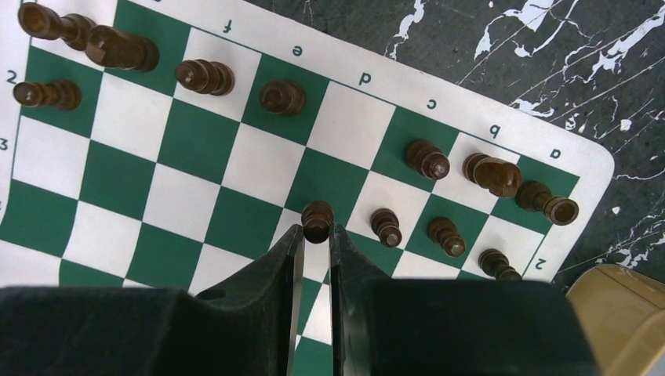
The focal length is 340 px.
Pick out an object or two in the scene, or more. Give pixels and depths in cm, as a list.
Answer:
- tan tray (619,314): 17.4 cm

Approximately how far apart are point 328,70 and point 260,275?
121mm

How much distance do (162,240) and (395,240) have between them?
0.436 ft

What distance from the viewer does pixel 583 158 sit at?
18.5cm

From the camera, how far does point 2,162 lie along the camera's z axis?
0.185 metres

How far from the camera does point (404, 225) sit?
0.195 m

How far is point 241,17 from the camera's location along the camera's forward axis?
0.167 m

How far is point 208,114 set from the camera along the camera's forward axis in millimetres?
179

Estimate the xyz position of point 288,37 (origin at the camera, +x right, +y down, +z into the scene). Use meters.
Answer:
(-0.022, -0.077, 0.169)

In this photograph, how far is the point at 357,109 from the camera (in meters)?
0.178

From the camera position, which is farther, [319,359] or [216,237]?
[319,359]

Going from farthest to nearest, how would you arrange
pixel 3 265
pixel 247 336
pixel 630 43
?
pixel 3 265
pixel 630 43
pixel 247 336

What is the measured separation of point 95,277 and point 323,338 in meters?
0.143

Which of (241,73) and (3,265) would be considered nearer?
(241,73)

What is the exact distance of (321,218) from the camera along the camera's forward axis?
15.4cm

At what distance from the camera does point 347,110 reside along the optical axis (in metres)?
0.179

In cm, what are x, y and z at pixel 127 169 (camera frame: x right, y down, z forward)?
(-11.3, -1.2, 18.6)
